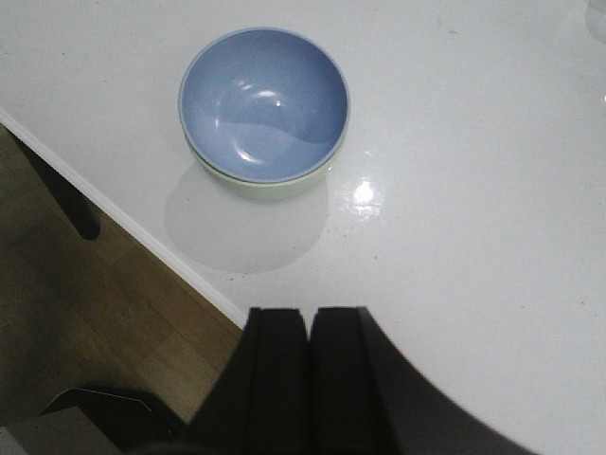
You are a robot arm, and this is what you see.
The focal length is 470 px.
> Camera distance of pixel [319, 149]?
Around 39.4 centimetres
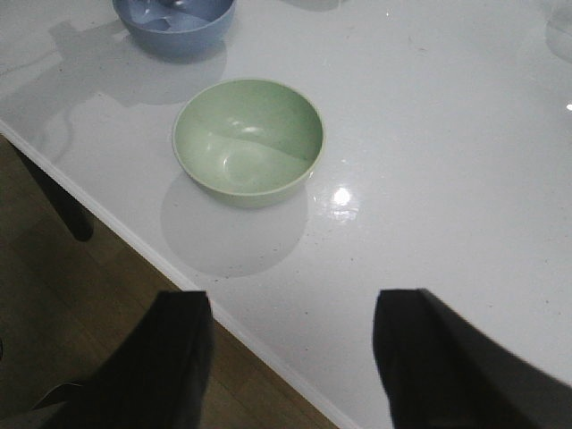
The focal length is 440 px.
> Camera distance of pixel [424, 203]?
Around 42.5 centimetres
